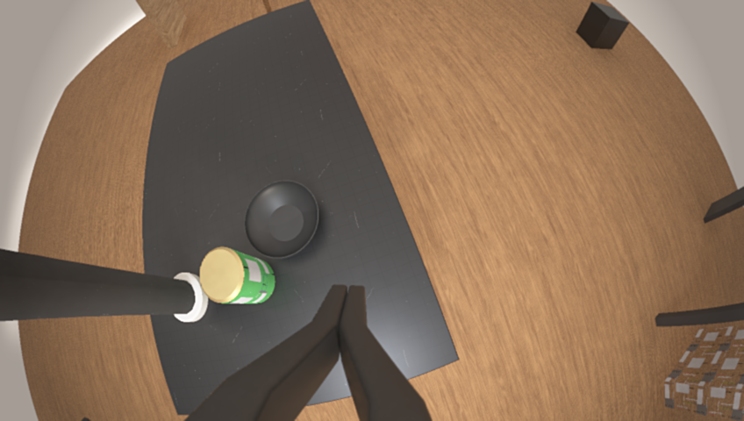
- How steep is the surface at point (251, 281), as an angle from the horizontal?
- About 90 degrees
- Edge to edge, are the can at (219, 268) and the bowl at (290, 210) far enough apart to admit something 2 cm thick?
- No
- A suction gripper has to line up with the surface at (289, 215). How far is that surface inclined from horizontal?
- About 0 degrees
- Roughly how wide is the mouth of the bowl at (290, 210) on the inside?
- About 13 cm
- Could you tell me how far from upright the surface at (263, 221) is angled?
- About 60 degrees
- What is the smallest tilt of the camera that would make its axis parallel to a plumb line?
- About 19 degrees
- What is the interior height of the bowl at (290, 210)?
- About 3 cm
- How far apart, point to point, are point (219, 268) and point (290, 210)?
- About 16 cm
